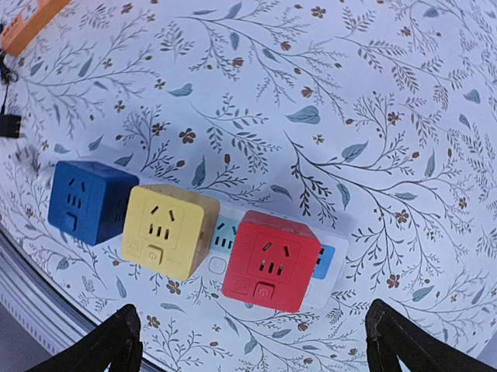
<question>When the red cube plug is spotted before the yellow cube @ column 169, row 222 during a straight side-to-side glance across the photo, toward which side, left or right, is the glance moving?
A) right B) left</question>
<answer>B</answer>
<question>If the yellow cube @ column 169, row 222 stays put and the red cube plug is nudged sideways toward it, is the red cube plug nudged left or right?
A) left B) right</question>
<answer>A</answer>
